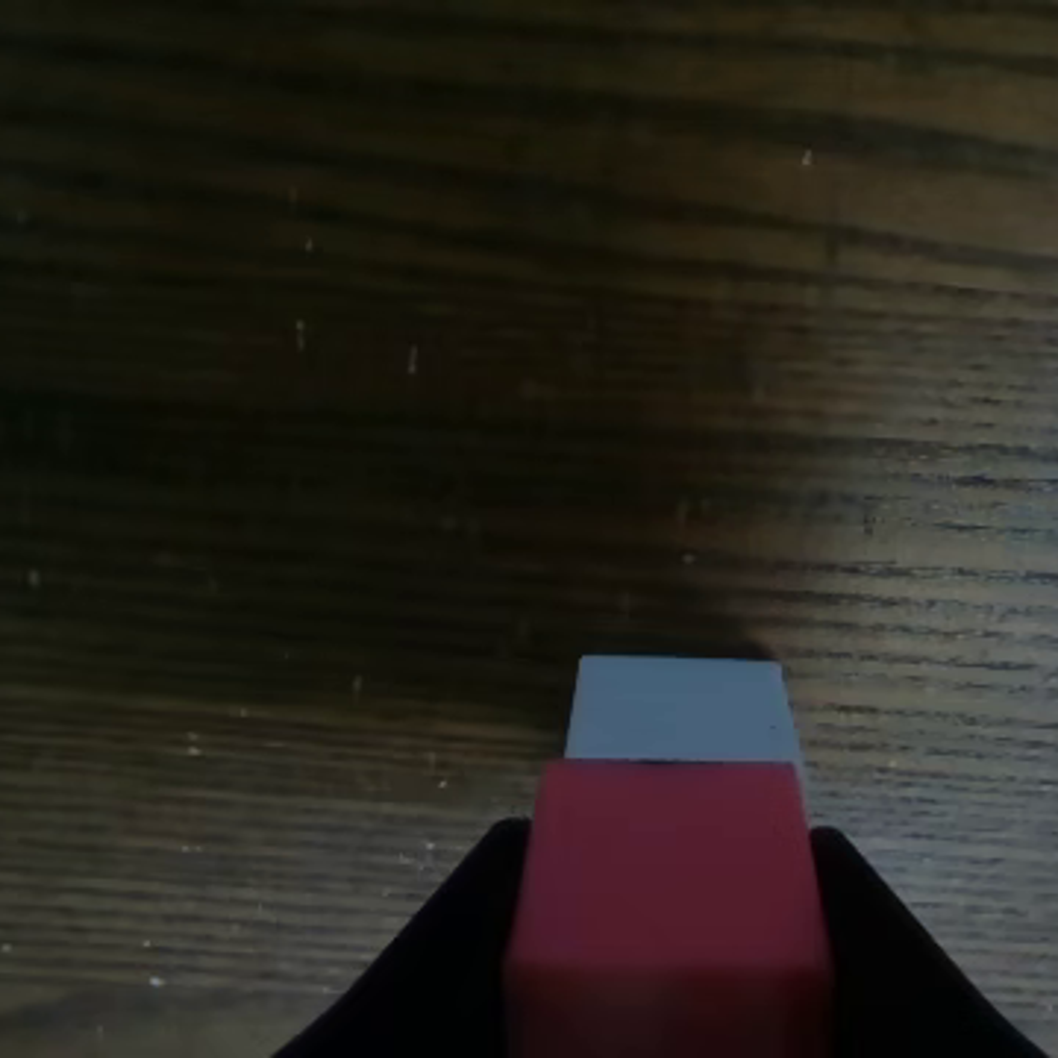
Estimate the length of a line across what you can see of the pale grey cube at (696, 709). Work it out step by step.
True size ~ 2.5 cm
Endpoints: (575, 707), (789, 711)
Size in pixels = sqrt((789 - 575)**2 + (711 - 707)**2) = 214 px
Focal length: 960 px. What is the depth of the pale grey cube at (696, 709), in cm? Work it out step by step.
Depth = focal length * true size / size in pixels = 960 * 2.5 / 214 = 11.2 cm
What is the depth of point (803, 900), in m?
0.080
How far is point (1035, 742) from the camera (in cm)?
12.7
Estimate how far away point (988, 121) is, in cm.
10.2
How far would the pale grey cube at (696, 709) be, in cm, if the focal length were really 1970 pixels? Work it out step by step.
Depth = focal length * true size / size in pixels = 1970 * 2.5 / 214 = 23.0 cm
